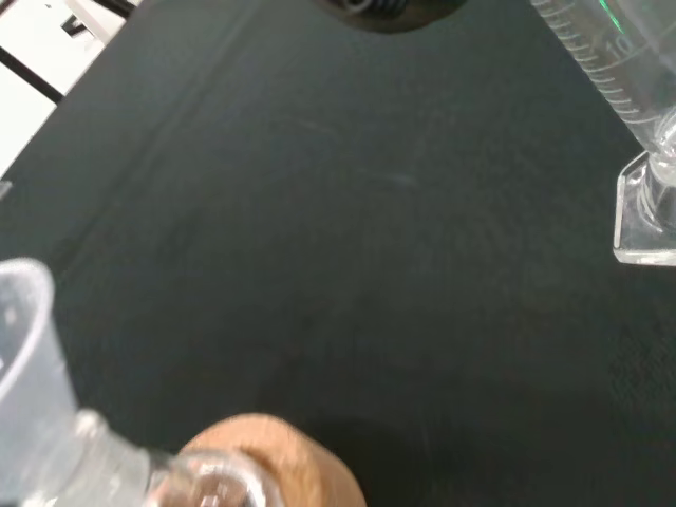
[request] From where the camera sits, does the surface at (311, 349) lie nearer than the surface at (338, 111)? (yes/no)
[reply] yes
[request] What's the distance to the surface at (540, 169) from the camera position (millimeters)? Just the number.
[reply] 265
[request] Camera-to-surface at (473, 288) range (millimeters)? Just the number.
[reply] 246
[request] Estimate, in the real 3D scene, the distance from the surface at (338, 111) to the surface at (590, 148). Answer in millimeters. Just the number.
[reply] 161
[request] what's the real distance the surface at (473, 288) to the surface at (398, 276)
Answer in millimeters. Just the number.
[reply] 36
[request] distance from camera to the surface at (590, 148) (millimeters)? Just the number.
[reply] 257
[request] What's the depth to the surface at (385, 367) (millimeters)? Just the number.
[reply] 248
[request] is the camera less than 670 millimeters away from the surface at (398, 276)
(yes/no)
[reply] yes
